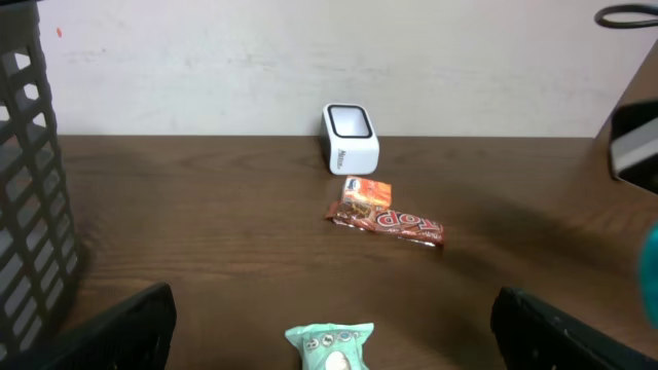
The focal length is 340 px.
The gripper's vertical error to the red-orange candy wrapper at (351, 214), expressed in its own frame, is 18 cm down.
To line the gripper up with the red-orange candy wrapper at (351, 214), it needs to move 3 cm right.
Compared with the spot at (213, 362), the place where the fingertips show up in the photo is higher.
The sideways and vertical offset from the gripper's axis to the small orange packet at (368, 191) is 6 cm right and 17 cm down.
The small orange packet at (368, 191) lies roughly 43 cm from the fingertips.
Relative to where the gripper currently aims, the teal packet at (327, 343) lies 0 cm left and 19 cm down.
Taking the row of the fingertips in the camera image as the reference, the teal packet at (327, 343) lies below it.
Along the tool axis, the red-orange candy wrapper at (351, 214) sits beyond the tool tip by 35 cm.
